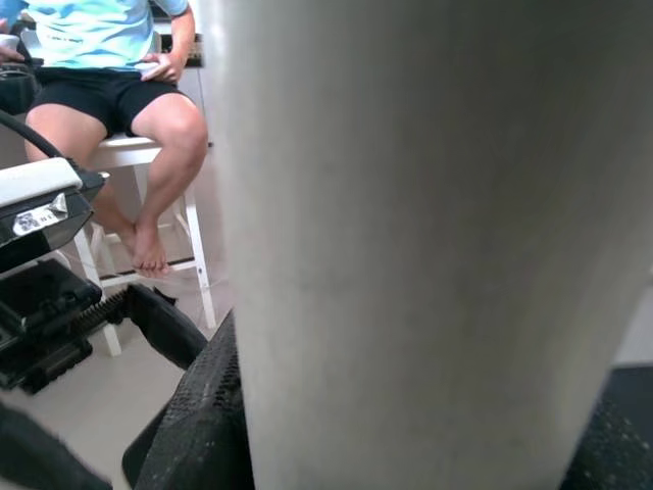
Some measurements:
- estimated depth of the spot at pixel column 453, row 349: 5.1 cm
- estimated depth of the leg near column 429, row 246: 4.7 cm
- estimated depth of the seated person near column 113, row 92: 104.9 cm
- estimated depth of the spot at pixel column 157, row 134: 103.2 cm
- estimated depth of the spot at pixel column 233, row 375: 6.8 cm
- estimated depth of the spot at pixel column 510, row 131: 4.2 cm
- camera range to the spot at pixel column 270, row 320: 5.9 cm
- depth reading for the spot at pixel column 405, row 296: 5.0 cm
